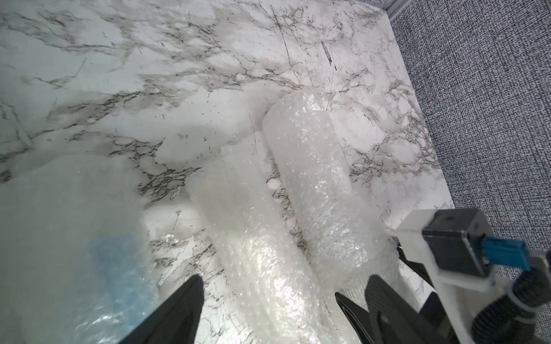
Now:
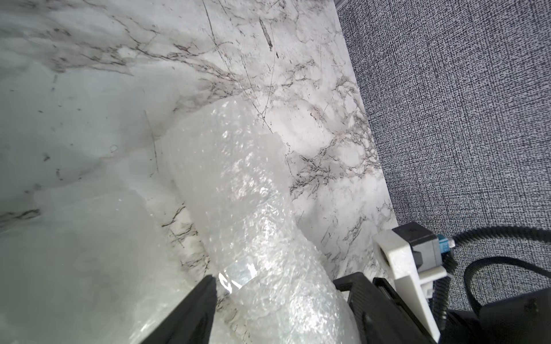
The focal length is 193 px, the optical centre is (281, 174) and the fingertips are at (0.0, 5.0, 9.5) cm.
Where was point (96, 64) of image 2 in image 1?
[226, 85]
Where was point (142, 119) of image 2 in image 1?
[248, 119]
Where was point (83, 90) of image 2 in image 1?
[220, 101]
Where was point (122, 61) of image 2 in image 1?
[238, 82]
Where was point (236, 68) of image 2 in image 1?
[304, 81]
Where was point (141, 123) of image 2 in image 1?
[247, 121]
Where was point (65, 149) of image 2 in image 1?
[212, 135]
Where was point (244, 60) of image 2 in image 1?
[310, 74]
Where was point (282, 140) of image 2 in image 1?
[339, 135]
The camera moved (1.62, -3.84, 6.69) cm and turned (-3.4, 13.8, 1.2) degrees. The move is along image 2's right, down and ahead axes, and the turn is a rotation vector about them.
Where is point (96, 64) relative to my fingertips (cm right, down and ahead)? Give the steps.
Match in image 1: (226, 85)
Lens distortion: small
With the camera's turn undone = (226, 85) rotated by (3.4, -13.8, -1.2) degrees = (166, 62)
Disparity in x = 166 − 96 = 70 px
Pixels from centre = 166 − 281 = -115 px
Depth = (focal length × move right − pixels from centre × move ahead) ÷ disparity = (193 × 1.62 − (-115) × 6.69) ÷ 70 = (312.66 − (-769.35)) ÷ 70 = 1082.01 ÷ 70 = 15.5 cm
Right of the camera ≈ -14.9 cm
Down from the camera ≈ -8.4 cm
From the fingertips = (right, down, depth) − fingertips = (-14.9, -8.4, 15.5) − (0.0, 5.0, 9.5) = (-14.9, -13.4, 6.0) cm
Between the fingers? no
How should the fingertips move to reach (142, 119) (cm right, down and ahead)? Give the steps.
Match in image 1: (248, 119)
Lens distortion: small
With the camera's turn undone = (248, 119) rotated by (3.4, -13.8, -1.2) degrees = (194, 103)
Disparity in x = 194 − 142 = 52 px
Pixels from centre = 194 − 281 = -87 px
Depth = (focal length × move right − pixels from centre × move ahead) ÷ disparity = (193 × 1.62 − (-87) × 6.69) ÷ 52 = (312.66 − (-582.03)) ÷ 52 = 894.69 ÷ 52 = 17.2 cm
Right of the camera ≈ -12.5 cm
Down from the camera ≈ -4.6 cm
From the fingertips = (right, down, depth) − fingertips = (-12.5, -4.6, 17.2) − (0.0, 5.0, 9.5) = (-12.5, -9.6, 7.7) cm
Between the fingers? no
